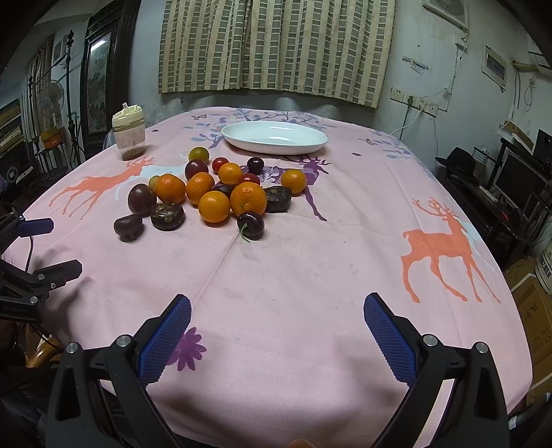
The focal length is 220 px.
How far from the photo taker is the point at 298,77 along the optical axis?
985 millimetres

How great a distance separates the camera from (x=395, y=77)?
91.0 cm

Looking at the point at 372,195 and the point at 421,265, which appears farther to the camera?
the point at 372,195

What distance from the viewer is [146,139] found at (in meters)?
0.51

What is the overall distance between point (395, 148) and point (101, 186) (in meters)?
0.79

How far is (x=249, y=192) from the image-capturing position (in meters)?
0.24

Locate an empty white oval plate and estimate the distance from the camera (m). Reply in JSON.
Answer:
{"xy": [274, 137], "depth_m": 0.531}

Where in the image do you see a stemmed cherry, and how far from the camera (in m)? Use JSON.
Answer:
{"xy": [250, 225], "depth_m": 0.222}

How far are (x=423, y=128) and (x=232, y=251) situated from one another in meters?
1.43

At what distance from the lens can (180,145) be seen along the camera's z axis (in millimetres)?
465

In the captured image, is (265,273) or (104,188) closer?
(265,273)

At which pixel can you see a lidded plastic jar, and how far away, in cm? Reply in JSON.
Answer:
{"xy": [129, 136], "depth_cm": 37.2}

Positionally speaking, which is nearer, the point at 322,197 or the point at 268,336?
the point at 268,336

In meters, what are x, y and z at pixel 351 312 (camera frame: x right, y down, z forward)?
(0.063, 0.073, 0.160)

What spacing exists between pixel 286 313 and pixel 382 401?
0.340 feet

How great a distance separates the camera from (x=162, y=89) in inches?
44.10

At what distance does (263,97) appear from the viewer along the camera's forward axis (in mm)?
1168

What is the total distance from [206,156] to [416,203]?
0.39m

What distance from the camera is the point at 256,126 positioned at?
1.859 feet

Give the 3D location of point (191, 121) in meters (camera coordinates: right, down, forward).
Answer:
(-0.296, -0.365, 0.653)
